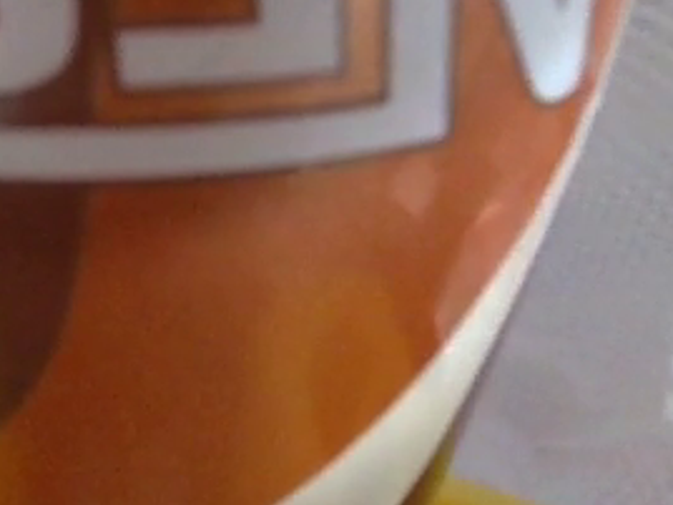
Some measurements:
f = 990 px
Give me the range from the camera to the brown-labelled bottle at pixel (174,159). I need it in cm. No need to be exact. ~5cm
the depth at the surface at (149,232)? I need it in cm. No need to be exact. ~5cm
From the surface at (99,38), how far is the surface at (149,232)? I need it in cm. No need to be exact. ~1cm
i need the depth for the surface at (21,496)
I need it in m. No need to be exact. ~0.05m
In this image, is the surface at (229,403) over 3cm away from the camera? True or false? true
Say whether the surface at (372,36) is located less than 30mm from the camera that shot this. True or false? false
